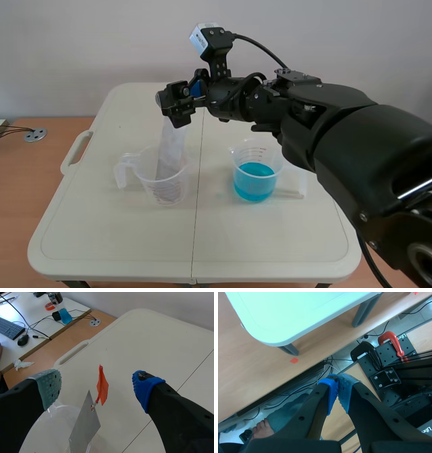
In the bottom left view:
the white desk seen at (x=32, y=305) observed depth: 45 in
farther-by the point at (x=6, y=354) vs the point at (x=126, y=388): 21 in
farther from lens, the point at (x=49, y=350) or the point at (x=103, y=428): the point at (x=49, y=350)
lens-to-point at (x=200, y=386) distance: 10 in
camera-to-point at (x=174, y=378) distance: 11 in
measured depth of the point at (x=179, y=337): 13 in
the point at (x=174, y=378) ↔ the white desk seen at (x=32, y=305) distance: 52 in
